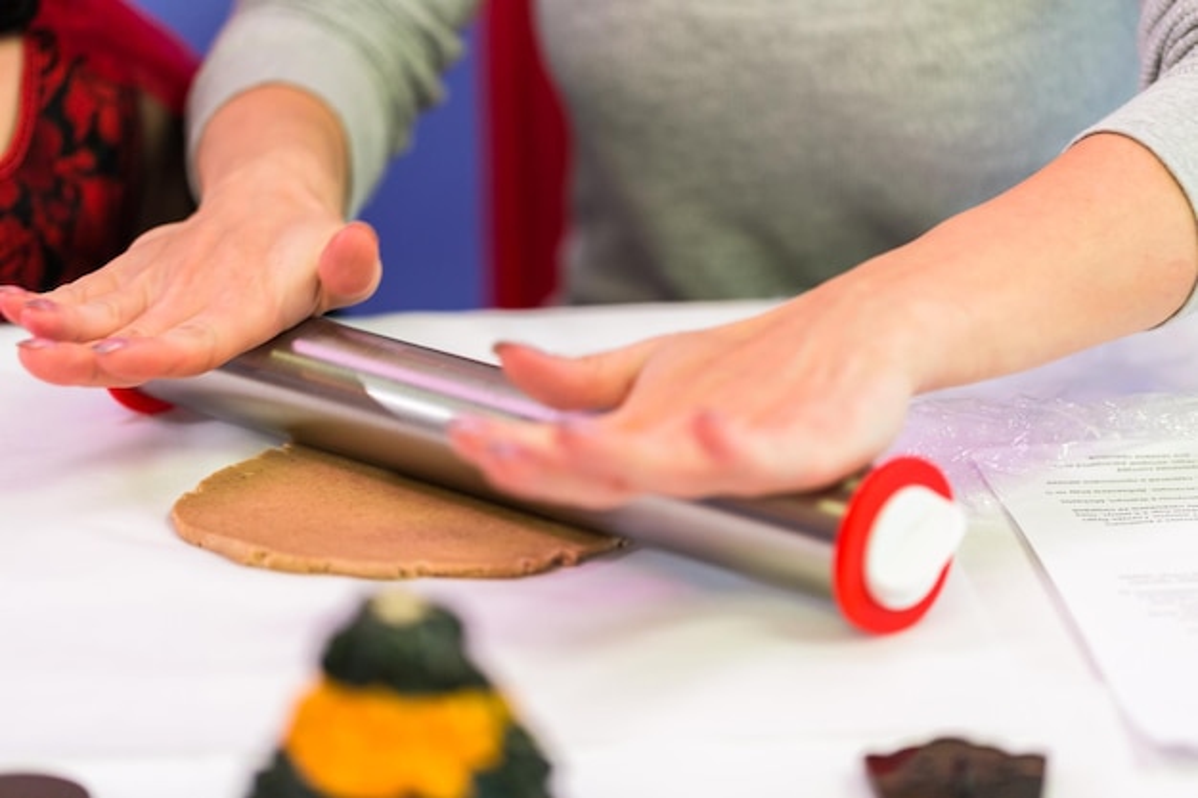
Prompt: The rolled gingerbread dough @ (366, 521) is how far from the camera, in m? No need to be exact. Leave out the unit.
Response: 0.92

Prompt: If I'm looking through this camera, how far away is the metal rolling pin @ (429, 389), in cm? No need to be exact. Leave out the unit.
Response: 94

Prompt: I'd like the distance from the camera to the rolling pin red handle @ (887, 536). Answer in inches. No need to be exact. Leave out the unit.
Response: 32

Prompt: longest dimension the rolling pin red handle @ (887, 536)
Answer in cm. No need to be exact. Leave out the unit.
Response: 6

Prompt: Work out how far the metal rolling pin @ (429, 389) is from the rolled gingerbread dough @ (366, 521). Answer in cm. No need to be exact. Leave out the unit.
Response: 6

